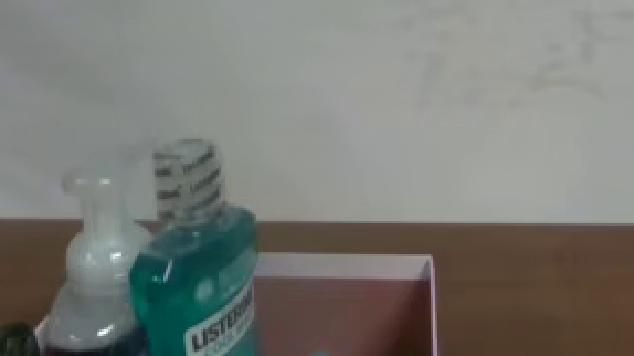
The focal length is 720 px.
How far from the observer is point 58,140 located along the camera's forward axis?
681 millimetres

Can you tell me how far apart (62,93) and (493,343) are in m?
0.43

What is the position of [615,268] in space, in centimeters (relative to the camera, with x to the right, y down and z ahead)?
(24.1, 7.3, 56.7)

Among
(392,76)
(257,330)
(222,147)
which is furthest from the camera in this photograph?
(222,147)

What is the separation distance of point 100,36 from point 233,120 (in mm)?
136

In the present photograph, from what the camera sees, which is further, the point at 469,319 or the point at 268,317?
the point at 469,319

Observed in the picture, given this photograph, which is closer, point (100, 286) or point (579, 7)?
point (100, 286)

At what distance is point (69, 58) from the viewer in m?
0.65

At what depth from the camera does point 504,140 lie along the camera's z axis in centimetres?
62.2

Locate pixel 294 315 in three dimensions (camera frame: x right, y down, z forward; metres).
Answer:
(-0.011, 0.079, 0.436)

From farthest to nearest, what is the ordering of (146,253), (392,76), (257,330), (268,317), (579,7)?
(392,76)
(579,7)
(268,317)
(257,330)
(146,253)

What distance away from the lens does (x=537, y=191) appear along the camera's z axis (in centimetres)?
63.6

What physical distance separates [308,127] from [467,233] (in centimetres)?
17.0

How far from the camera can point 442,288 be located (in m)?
0.56

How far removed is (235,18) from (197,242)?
0.32 metres

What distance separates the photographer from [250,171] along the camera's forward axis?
66.8cm

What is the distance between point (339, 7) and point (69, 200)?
1.033 feet

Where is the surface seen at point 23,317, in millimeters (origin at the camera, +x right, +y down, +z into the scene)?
(-211, 99, 556)

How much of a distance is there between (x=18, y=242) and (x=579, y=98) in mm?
509

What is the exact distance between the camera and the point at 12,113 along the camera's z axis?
67.7 cm

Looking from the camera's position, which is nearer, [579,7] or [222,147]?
[579,7]

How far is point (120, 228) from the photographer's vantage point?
364 mm

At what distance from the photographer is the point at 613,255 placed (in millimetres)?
586
